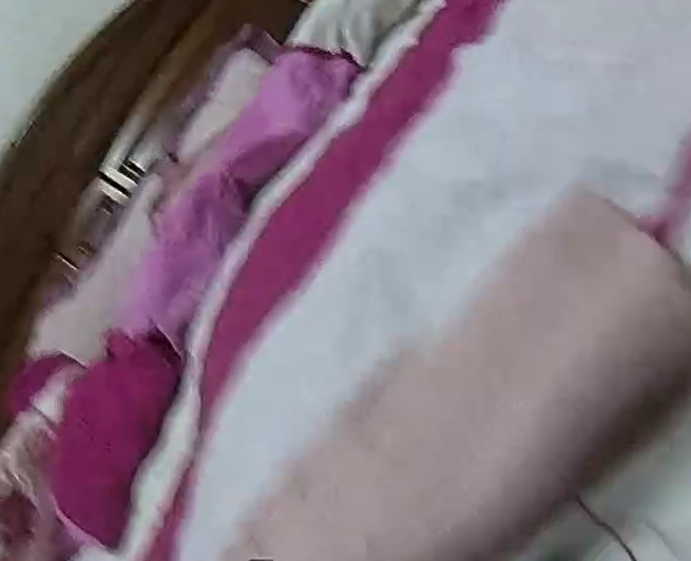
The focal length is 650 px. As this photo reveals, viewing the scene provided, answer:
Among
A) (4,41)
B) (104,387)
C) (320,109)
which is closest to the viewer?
(320,109)

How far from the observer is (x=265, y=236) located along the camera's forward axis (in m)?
0.443

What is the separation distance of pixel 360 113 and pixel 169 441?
13.12 inches

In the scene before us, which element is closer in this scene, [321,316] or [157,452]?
[321,316]

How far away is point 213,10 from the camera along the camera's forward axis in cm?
170.5

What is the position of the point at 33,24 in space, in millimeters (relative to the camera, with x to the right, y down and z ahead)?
(-923, -797, 1662)

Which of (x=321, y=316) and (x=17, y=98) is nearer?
(x=321, y=316)

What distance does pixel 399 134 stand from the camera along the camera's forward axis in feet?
1.006

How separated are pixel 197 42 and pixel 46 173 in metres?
0.561

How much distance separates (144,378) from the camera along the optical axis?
607mm

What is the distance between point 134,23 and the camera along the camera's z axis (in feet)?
5.559

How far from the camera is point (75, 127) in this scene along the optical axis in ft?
5.657

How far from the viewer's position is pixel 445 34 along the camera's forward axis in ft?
1.136

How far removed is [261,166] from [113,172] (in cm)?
138.5

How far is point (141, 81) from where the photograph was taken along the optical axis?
1.735 metres

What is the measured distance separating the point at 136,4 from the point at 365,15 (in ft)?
4.731

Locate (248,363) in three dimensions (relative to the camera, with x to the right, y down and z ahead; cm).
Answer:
(-4.8, 4.0, 31.3)

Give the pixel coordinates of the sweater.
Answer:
(487, 387)
